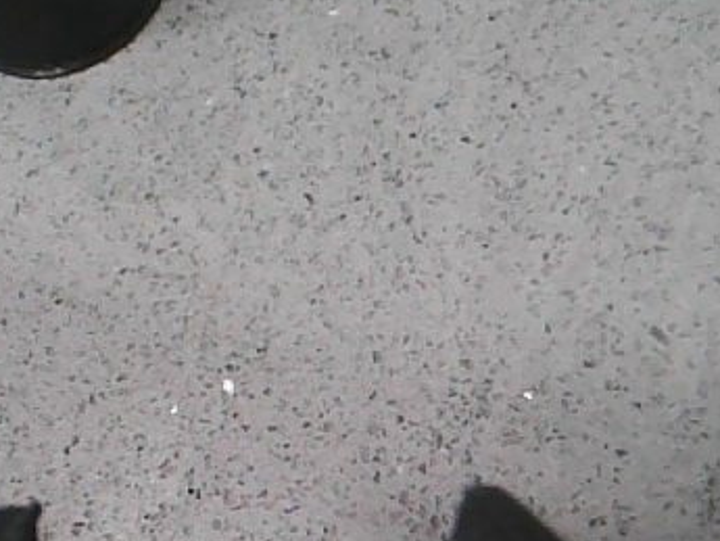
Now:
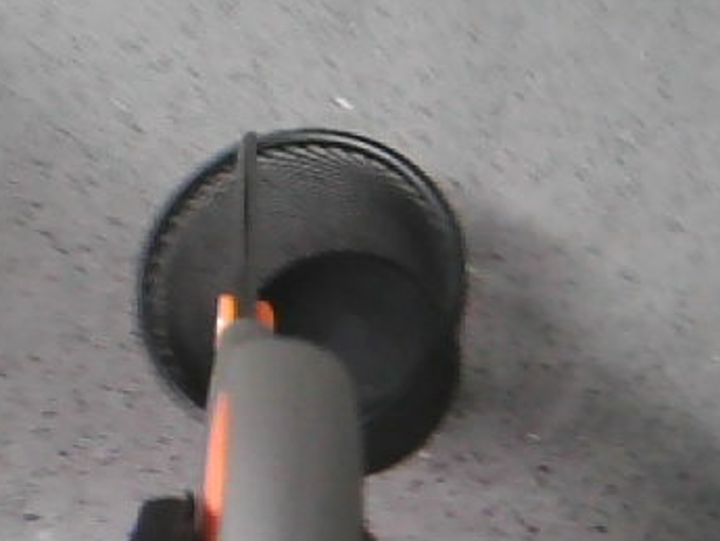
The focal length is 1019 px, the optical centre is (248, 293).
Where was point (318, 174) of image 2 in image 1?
out of view
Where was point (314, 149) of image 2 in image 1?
out of view
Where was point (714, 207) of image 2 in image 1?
out of view
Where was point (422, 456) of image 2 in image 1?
[159, 19]
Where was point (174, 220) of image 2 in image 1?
out of view
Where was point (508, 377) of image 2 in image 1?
out of view
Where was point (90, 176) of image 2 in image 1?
out of view
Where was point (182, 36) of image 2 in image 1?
out of view
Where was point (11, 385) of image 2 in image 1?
out of view
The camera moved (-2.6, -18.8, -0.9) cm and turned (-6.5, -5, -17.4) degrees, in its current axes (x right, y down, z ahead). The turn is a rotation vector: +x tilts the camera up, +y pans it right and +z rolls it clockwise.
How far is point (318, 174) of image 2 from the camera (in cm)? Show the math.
Same point in image 1: out of view, so can't triangulate
Estimated depth ≈ 31.1 cm
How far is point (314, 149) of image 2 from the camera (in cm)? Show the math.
Same point in image 1: out of view, so can't triangulate
Estimated depth ≈ 31.0 cm
